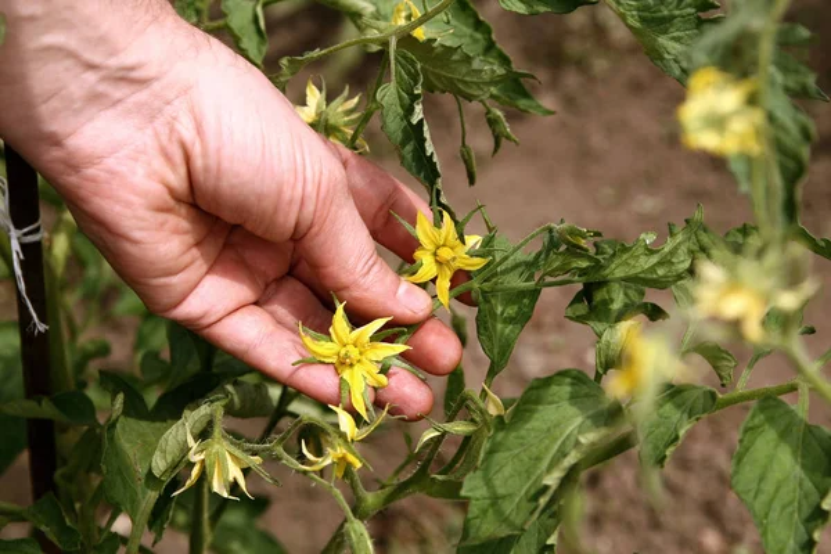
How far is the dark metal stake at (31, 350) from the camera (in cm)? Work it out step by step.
Opposite edges: (21, 157), (49, 553)
Actual size ≈ 12.2 cm
Size in pixels = √((49 - 21)² + (553 - 157)²) = 397 px
Focal length ≈ 2010 px
Depth = focal length · actual size / size in pixels = 2010 · 12.2 / 397 = 61.8 cm
